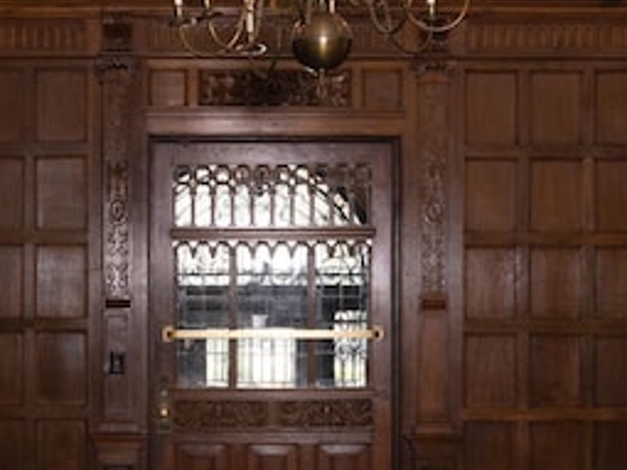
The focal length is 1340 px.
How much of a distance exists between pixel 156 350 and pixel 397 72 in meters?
1.82

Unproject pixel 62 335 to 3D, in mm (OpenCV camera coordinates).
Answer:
(-1223, 496, 6658)

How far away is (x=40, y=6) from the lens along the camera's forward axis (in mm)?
6658

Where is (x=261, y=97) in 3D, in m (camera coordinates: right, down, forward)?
(-0.25, -0.67, 6.63)

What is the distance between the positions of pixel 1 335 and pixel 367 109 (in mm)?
2105

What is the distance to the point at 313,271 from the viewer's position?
674cm

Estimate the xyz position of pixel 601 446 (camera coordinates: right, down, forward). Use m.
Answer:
(1.42, 1.04, 6.53)

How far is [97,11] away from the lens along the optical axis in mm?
6670

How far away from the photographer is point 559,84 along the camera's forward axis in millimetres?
6613

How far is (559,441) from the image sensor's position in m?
6.54

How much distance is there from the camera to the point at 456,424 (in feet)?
21.4

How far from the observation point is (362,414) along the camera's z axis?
21.9ft

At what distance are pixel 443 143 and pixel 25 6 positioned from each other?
6.99 feet

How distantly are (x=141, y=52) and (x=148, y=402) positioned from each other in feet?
5.60

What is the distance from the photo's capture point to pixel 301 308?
6.75 metres

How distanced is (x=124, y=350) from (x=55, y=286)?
1.53 ft

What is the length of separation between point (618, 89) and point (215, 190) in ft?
6.78

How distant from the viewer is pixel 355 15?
652 cm
